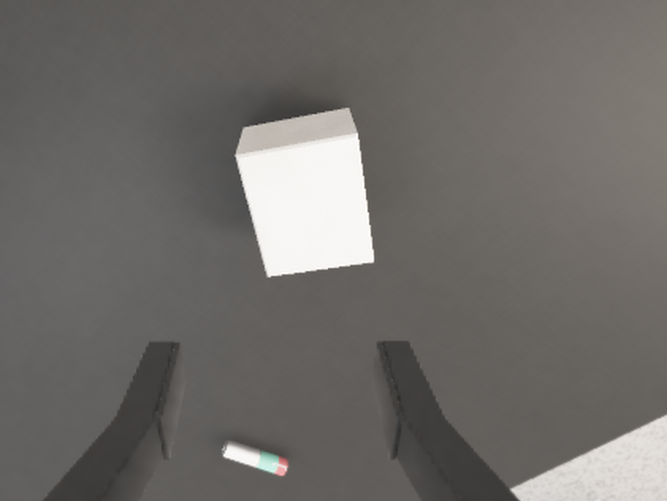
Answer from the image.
the block seen at x=306, y=192 or the battery seen at x=254, y=457 farther away: battery
the surface at x=67, y=444 range from camera (centimeters): 31.7
the surface at x=406, y=132 depth value (centimeters): 20.7
the surface at x=561, y=268 z distance from camera (centimeters): 25.5
the surface at x=387, y=53 depth (centimeters): 18.7
depth reading for the surface at x=278, y=248 (centimeters): 19.6
lens-to-surface at x=37, y=290 distance (centimeters): 24.2
the surface at x=474, y=62 distance from lens (centimeters): 19.2
